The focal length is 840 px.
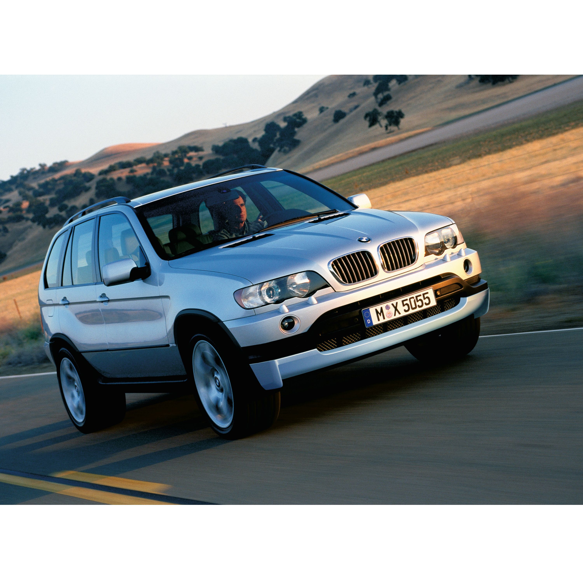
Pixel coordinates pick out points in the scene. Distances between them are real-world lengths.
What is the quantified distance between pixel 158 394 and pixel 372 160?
179ft

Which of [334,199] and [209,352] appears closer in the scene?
[209,352]

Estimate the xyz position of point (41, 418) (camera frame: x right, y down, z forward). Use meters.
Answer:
(-2.58, 1.31, 8.66)

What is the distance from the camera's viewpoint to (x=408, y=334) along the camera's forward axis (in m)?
5.64

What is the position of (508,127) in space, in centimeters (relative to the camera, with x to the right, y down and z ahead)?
(1058, -798, 4103)

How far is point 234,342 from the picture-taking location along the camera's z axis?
533cm

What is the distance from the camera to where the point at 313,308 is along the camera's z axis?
5.34m

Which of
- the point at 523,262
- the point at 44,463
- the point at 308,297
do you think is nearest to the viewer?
the point at 308,297

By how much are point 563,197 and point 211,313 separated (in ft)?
33.8

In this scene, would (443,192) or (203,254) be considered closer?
(203,254)

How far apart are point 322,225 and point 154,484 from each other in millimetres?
2186

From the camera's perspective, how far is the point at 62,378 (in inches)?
315

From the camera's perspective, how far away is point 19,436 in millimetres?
7957

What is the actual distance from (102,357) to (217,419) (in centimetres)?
171

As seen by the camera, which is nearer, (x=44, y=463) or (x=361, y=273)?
(x=361, y=273)

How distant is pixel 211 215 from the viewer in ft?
21.6

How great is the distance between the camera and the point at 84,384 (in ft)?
24.5

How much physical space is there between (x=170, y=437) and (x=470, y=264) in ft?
8.66

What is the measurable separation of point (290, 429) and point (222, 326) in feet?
3.11

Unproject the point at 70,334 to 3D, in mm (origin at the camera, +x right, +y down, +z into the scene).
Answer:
(-1971, 384, 7508)

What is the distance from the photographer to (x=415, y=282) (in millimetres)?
5727

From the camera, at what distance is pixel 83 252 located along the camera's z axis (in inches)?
289

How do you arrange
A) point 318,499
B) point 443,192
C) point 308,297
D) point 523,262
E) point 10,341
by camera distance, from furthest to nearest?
point 443,192 → point 10,341 → point 523,262 → point 308,297 → point 318,499
